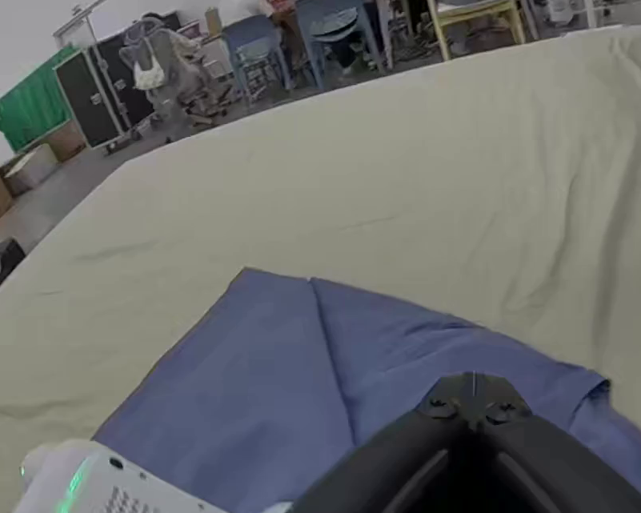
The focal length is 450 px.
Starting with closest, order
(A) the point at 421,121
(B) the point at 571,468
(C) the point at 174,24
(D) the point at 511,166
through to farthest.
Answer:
(B) the point at 571,468, (D) the point at 511,166, (A) the point at 421,121, (C) the point at 174,24

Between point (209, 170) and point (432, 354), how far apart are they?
3.010ft

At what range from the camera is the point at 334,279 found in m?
0.579

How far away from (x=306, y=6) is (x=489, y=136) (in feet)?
8.474

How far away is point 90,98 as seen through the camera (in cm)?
503.4

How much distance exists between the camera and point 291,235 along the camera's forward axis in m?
0.717

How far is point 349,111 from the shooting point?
3.739ft

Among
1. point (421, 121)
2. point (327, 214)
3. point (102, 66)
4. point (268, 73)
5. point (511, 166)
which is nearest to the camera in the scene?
point (511, 166)

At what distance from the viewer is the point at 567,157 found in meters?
0.564

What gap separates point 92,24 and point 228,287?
26.725ft

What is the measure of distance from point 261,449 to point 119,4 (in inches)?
311.95

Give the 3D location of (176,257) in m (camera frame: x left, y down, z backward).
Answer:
(0.267, 0.007, -0.834)

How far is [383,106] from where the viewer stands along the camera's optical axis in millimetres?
1065

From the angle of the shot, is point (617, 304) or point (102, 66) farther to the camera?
point (102, 66)

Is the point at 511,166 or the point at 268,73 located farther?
the point at 268,73

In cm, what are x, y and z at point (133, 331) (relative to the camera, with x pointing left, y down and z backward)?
(29.7, 12.0, -69.1)

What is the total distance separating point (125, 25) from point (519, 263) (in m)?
7.918

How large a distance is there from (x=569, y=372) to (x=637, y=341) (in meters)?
0.067

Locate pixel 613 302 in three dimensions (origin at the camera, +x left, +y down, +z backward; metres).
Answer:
(-0.261, 0.050, -0.355)

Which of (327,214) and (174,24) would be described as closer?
(327,214)

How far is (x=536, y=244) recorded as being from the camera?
0.461m

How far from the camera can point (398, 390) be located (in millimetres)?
401

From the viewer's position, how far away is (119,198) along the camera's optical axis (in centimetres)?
135.3
